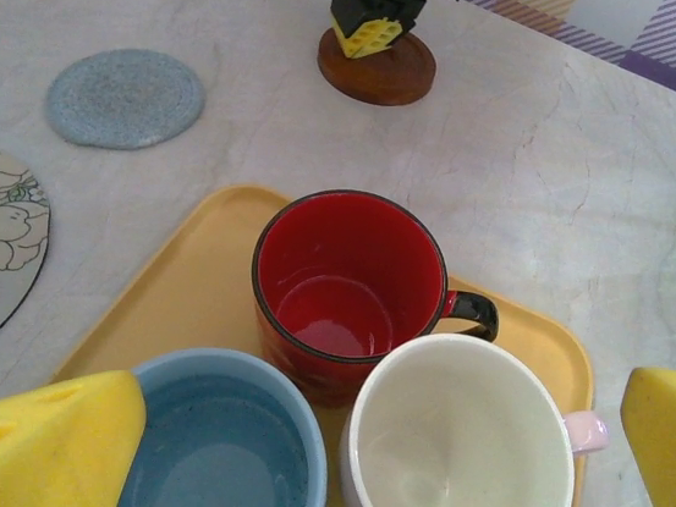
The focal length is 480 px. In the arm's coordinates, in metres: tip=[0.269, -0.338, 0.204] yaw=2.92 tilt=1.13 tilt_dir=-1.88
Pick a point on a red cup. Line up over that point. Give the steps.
Red cup: at (351, 275)
Going straight down, the gripper lands at: (330, 483)
Offset right in the picture ≈ 0.013 m
Offset up in the picture ≈ 0.123 m
Picture right, in the arm's axes = (cos(yaw), sin(yaw)) = (cos(2.92), sin(2.92)) = (-0.976, 0.220)
Picture up, in the arm's axes = (-sin(yaw), cos(yaw)) = (-0.220, -0.976)
Move = offset right × picture right + offset up × picture up = 0.013 × (-0.976, 0.220) + 0.123 × (-0.220, -0.976) = (-0.040, -0.117) m
Target = tip + move = (0.269, -0.338) + (-0.040, -0.117) = (0.229, -0.455) m
Length of the move = √((-0.040)² + (-0.117)²) = 0.124 m
Lined up already (within 0.02 m)? 0.124 ≥ 0.02, so no
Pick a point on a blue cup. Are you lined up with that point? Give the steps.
Blue cup: at (231, 439)
Going straight down, the gripper lands at: (330, 483)
Offset right in the picture ≈ -0.043 m
Offset up in the picture ≈ 0.030 m
Picture right, in the arm's axes = (cos(yaw), sin(yaw)) = (cos(2.92), sin(2.92)) = (-0.976, 0.220)
Picture up, in the arm's axes = (-sin(yaw), cos(yaw)) = (-0.220, -0.976)
Move = offset right × picture right + offset up × picture up = -0.043 × (-0.976, 0.220) + 0.030 × (-0.220, -0.976) = (0.035, -0.039) m
Target = tip + move = (0.269, -0.338) + (0.035, -0.039) = (0.304, -0.377) m
Length of the move = √(0.035² + (-0.039)²) = 0.052 m
Lined up (within 0.02 m)? 0.052 ≥ 0.02, so no
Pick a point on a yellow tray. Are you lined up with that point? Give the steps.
Yellow tray: at (191, 299)
Going straight down, the gripper lands at: (330, 483)
Offset right in the picture ≈ -0.079 m
Offset up in the picture ≈ 0.105 m
Picture right, in the arm's axes = (cos(yaw), sin(yaw)) = (cos(2.92), sin(2.92)) = (-0.976, 0.220)
Picture up, in the arm's axes = (-sin(yaw), cos(yaw)) = (-0.220, -0.976)
Move = offset right × picture right + offset up × picture up = -0.079 × (-0.976, 0.220) + 0.105 × (-0.220, -0.976) = (0.054, -0.120) m
Target = tip + move = (0.269, -0.338) + (0.054, -0.120) = (0.323, -0.458) m
Length of the move = √(0.054² + (-0.120)²) = 0.132 m
Lined up (within 0.02 m)? 0.132 ≥ 0.02, so no
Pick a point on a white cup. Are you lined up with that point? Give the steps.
White cup: at (454, 426)
Going straight down, the gripper lands at: (330, 483)
Offset right in the picture ≈ 0.065 m
Offset up in the picture ≈ 0.035 m
Picture right, in the arm's axes = (cos(yaw), sin(yaw)) = (cos(2.92), sin(2.92)) = (-0.976, 0.220)
Picture up, in the arm's axes = (-sin(yaw), cos(yaw)) = (-0.220, -0.976)
Move = offset right × picture right + offset up × picture up = 0.065 × (-0.976, 0.220) + 0.035 × (-0.220, -0.976) = (-0.071, -0.020) m
Target = tip + move = (0.269, -0.338) + (-0.071, -0.020) = (0.198, -0.358) m
Length of the move = √((-0.071)² + (-0.020)²) = 0.074 m
Lined up (within 0.02 m)? 0.074 ≥ 0.02, so no
